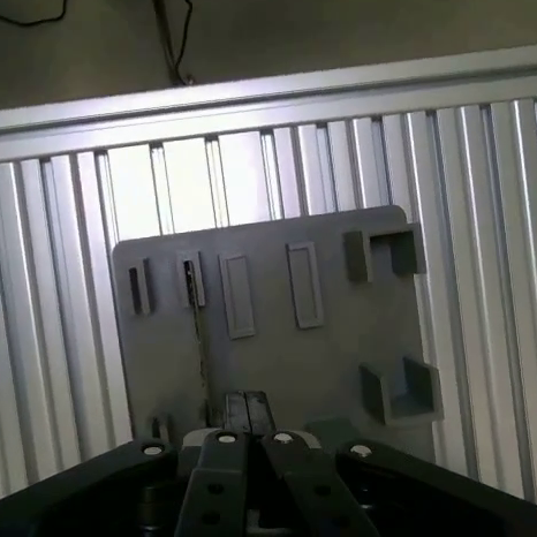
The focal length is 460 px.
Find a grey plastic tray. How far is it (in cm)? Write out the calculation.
Location: (309, 311)
Endpoints: (125, 367), (419, 331)
Size in the image = √((419 - 125)² + (367 - 331)²) = 296 px
Real size ≈ 20.9 cm
Distance from the camera = focal length × real size / size in the image = 460 × 20.9 / 296 = 32.5 cm
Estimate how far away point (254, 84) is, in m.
0.32
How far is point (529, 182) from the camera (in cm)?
32.9
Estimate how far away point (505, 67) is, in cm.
32.3
